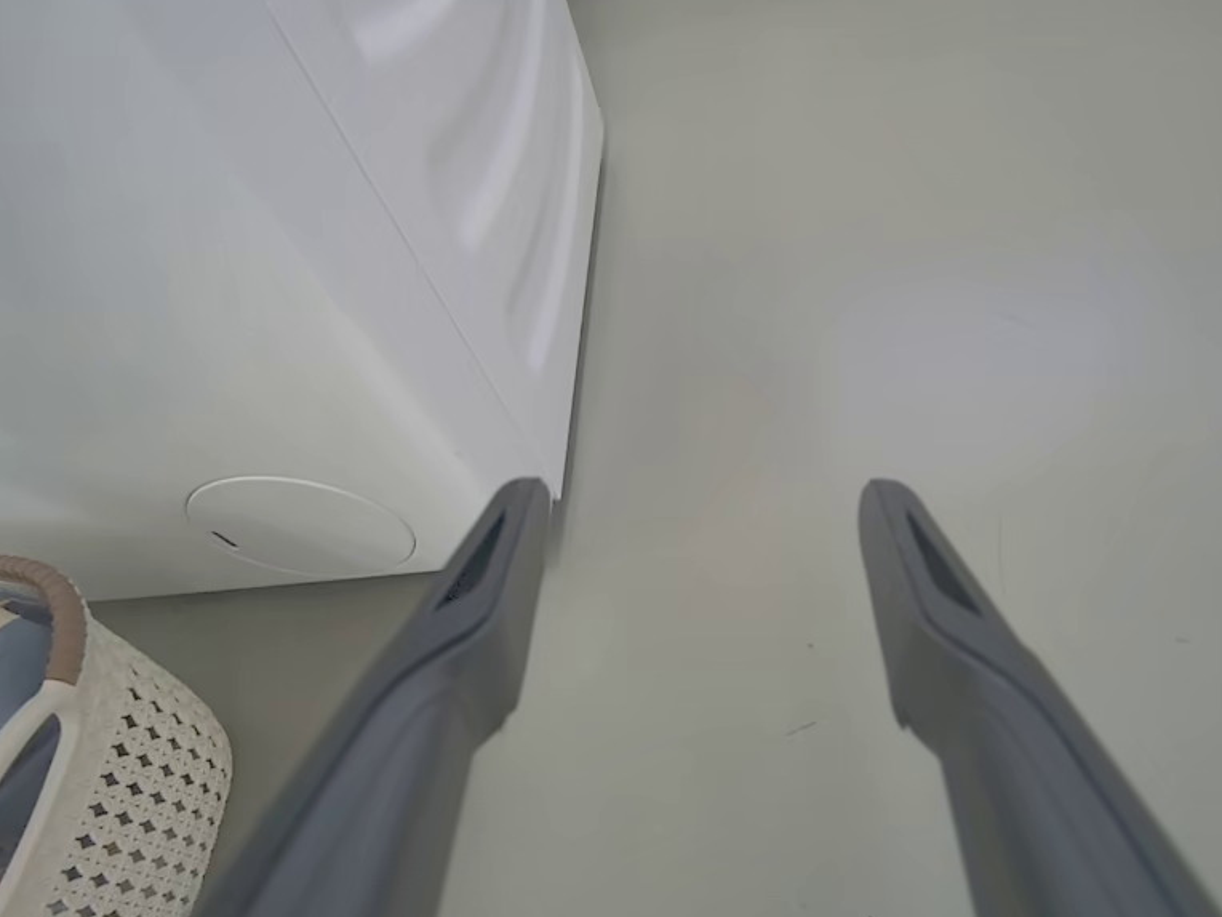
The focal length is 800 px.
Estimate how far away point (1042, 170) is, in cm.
54.8
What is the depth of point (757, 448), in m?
0.453
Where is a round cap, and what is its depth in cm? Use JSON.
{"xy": [298, 524], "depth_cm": 38.0}
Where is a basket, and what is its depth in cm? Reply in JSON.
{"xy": [135, 778], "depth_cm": 32.5}
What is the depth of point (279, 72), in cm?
23.4
